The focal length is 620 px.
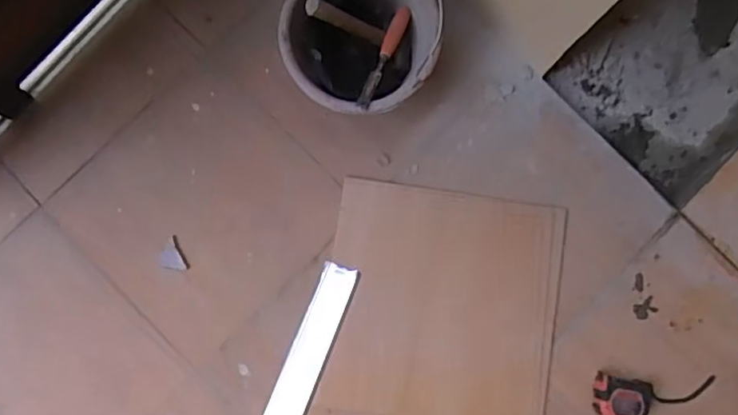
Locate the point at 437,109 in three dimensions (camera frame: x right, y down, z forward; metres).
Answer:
(0.122, -0.175, 1.111)

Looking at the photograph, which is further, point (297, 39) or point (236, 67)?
point (236, 67)

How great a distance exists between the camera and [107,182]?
1.07 metres

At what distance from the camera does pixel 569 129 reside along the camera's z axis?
1116 mm

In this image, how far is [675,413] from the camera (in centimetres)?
107.3

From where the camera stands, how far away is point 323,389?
3.437 ft

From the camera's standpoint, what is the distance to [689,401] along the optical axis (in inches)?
42.45

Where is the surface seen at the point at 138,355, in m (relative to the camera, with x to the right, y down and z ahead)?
(-0.399, 0.256, 1.061)

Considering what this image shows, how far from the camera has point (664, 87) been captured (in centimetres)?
115.8

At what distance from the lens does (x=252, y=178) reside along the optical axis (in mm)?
1089

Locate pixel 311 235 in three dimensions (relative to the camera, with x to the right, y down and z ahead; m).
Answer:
(-0.099, 0.048, 1.066)

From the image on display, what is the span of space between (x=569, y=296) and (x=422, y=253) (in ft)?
0.91

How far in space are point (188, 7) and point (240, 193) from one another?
353mm

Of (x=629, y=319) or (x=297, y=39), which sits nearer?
(x=297, y=39)

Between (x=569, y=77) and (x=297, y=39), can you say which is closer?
(x=297, y=39)

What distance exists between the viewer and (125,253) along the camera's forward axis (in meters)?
1.07

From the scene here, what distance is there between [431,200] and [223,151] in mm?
376

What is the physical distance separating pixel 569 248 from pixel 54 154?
916 mm

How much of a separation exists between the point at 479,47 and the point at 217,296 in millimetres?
639

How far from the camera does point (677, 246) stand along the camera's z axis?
1.09 meters

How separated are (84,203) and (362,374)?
564 mm
